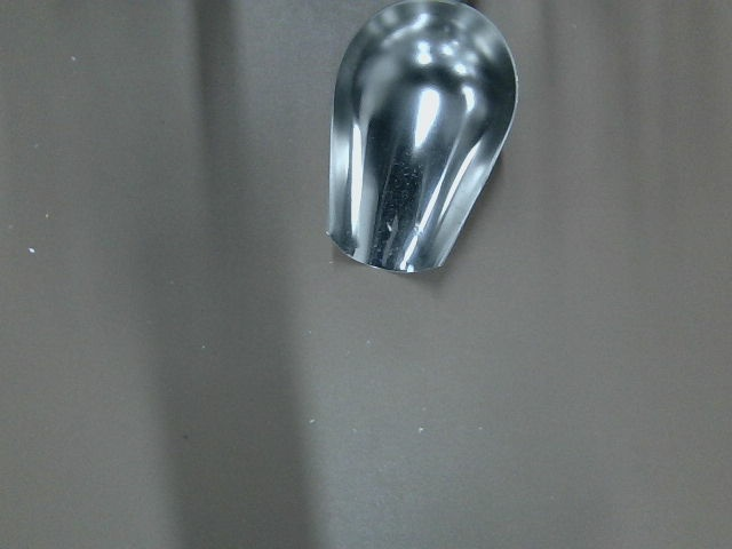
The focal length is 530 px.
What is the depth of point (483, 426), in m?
0.327
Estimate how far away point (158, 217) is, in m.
0.320
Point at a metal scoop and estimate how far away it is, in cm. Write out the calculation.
Position in the image: (426, 102)
Endpoints: (333, 117), (499, 151)
Size in the image = sqrt((499 - 333)^2 + (151 - 117)^2) = 169 px
True size ≈ 9.3 cm
Distance from the camera = focal length * true size / size in the image = 530 * 9.3 / 169 = 29.2 cm
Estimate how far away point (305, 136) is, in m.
0.317
